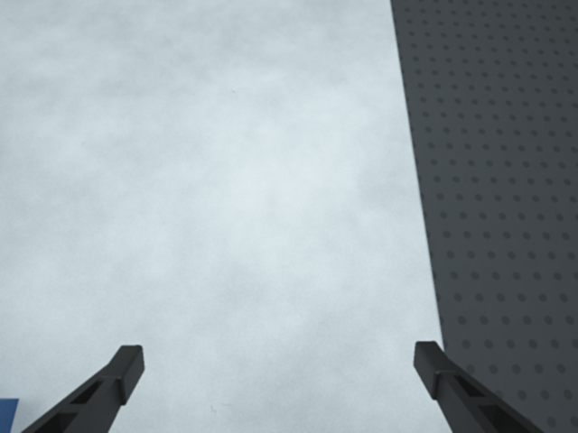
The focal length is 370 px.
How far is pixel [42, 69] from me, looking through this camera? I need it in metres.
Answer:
about 0.247 m
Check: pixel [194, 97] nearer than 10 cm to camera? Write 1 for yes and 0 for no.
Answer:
0
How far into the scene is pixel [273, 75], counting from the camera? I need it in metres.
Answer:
about 0.258 m
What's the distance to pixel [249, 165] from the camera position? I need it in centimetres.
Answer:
about 23.0 cm
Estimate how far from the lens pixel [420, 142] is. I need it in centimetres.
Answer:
about 106.1 cm
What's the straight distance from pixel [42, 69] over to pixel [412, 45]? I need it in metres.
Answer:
about 1.198 m
